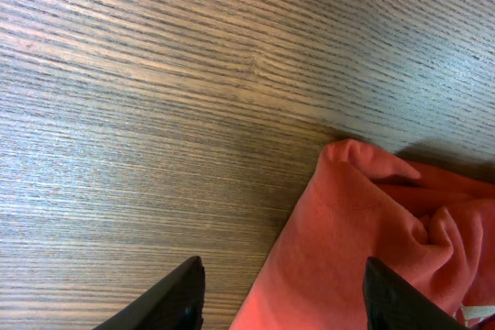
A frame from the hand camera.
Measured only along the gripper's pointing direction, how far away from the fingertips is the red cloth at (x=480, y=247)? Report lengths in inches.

The red cloth at (x=480, y=247): 1.5in.

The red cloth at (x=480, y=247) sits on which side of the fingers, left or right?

From what I can see, right.

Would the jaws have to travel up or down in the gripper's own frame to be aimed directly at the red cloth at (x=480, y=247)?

It's down.

